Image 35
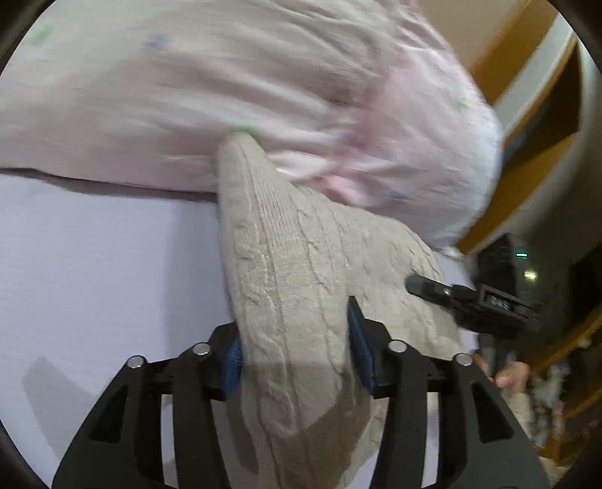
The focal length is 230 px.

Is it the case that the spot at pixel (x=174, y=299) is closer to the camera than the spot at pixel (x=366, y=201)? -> yep
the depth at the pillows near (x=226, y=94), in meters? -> 0.144
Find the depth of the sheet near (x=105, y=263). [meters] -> 0.114
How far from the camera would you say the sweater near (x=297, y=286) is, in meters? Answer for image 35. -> 0.098
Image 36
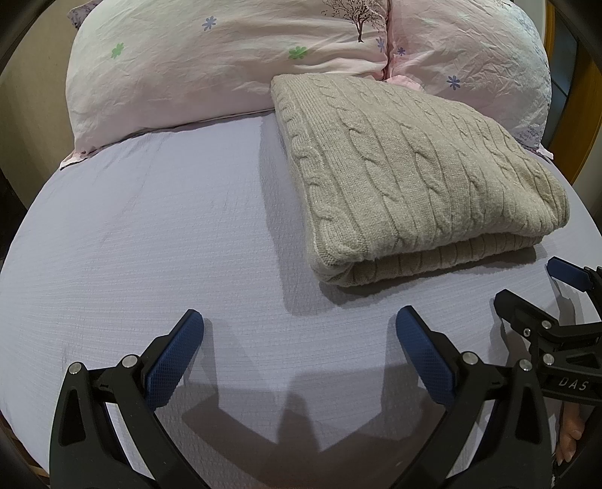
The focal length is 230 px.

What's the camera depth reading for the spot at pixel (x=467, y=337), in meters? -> 0.100
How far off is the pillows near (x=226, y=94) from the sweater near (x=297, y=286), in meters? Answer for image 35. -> 0.152
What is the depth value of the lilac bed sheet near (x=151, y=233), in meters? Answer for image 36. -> 0.141
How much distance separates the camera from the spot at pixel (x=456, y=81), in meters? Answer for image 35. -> 0.238
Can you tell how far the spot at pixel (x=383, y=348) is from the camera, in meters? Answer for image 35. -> 0.079
